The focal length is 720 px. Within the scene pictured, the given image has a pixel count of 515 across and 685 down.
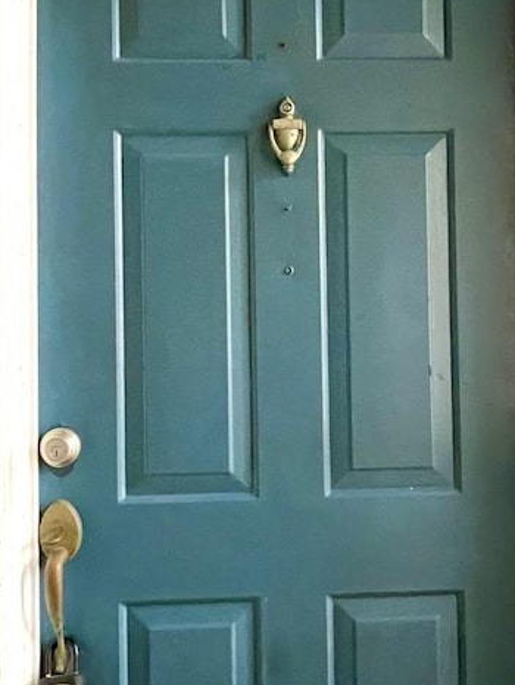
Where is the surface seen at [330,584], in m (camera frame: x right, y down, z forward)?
(0.11, 0.38, 1.16)

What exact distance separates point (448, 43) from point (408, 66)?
79mm

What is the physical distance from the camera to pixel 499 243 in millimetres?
1209

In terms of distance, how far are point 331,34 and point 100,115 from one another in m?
0.39

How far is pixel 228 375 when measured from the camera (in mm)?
1149

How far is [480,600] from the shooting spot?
3.93 feet

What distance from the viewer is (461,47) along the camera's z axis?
3.95 ft

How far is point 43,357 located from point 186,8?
0.60 metres

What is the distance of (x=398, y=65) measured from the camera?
3.89 feet

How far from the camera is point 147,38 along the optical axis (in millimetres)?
1133

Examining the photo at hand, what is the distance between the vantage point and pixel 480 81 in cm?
121

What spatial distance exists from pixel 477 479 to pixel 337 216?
48 centimetres

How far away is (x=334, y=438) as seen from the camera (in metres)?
1.17

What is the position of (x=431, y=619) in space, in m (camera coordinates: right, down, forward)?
(0.27, 0.44, 1.19)

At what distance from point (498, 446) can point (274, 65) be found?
71cm

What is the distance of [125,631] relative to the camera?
1.12 metres

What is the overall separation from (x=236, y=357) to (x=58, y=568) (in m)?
0.42

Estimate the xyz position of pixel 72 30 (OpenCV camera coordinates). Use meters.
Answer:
(-0.29, -0.49, 1.11)
